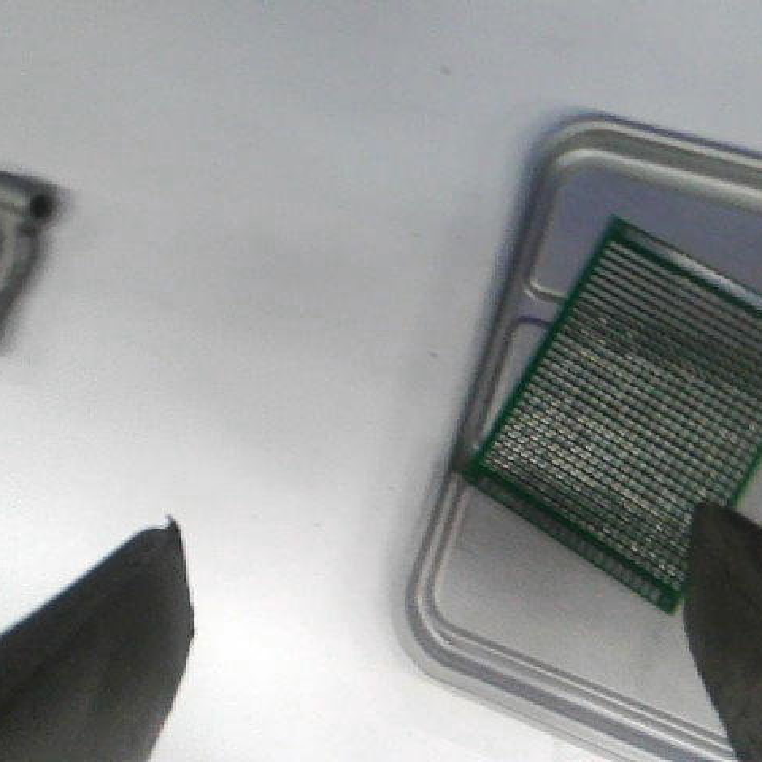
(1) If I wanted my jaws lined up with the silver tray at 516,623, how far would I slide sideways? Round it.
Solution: Right by 2 centimeters
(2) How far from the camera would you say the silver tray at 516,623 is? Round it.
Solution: 20 centimeters
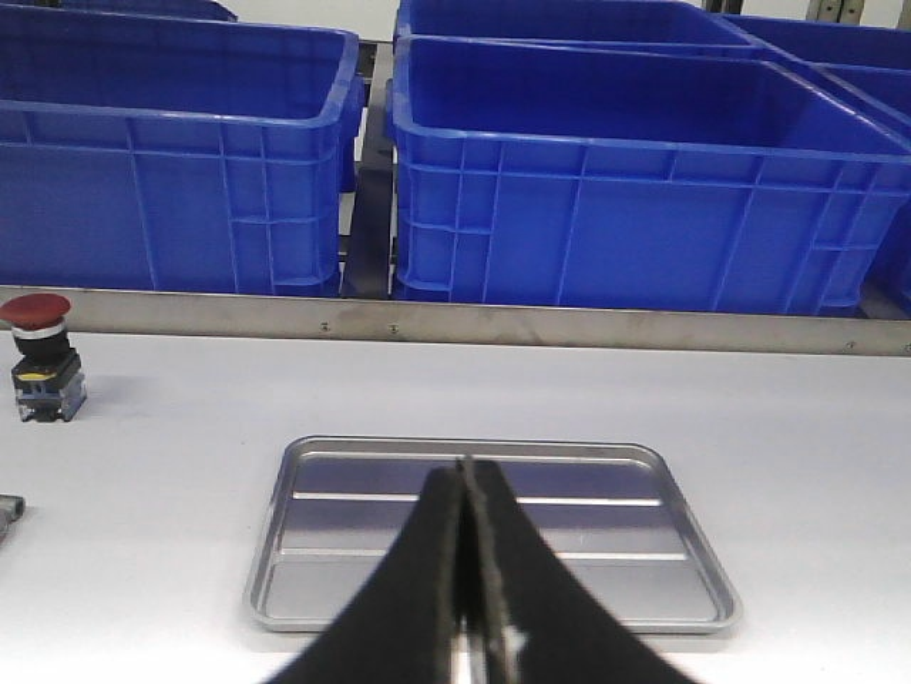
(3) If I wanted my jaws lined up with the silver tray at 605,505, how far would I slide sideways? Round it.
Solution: Right by 9 centimeters
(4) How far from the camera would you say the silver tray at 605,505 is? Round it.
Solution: 41 centimeters
